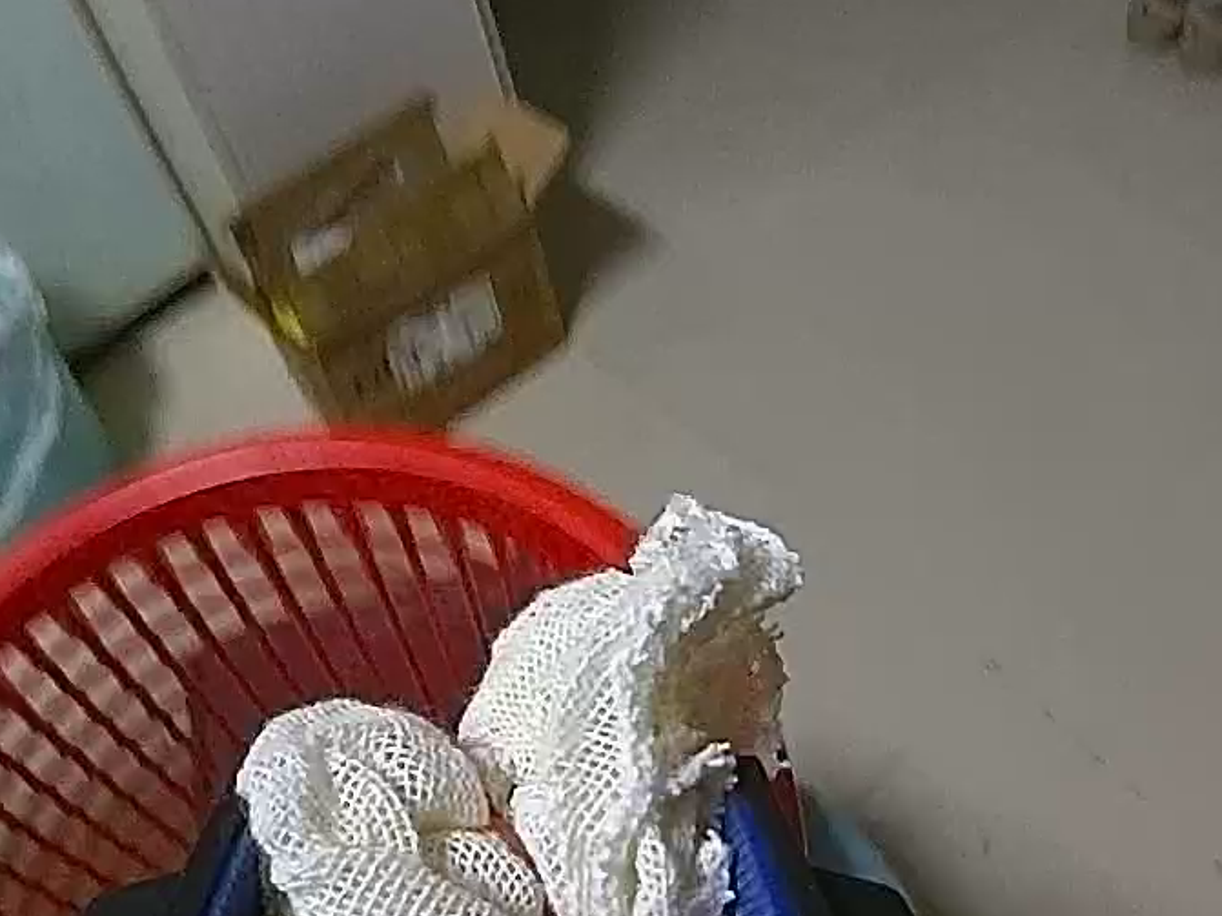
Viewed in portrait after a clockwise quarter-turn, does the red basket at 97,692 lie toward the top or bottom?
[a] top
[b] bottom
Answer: a
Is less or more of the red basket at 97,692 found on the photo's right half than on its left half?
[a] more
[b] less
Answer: b
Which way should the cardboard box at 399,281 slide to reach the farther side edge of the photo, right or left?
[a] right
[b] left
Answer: a
